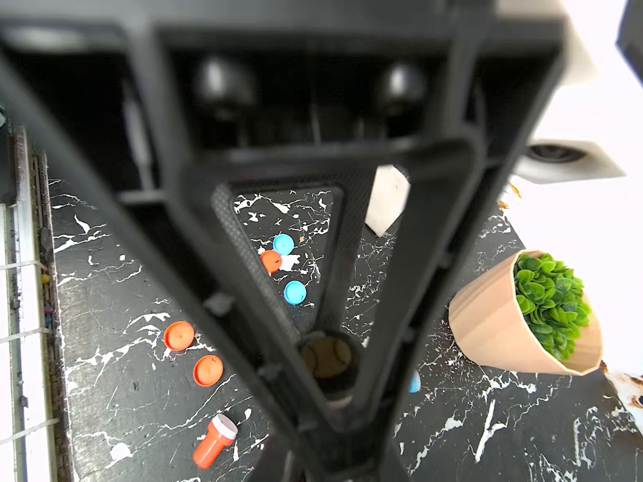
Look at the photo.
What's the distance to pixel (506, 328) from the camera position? 29.1 cm
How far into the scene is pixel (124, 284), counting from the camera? 28.6 cm
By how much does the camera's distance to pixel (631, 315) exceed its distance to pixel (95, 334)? 17.0 cm
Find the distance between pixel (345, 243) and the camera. 8.9 cm
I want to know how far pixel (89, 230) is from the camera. 29.6 cm
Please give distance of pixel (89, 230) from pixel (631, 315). 79.5 cm
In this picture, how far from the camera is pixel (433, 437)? 31.6 cm
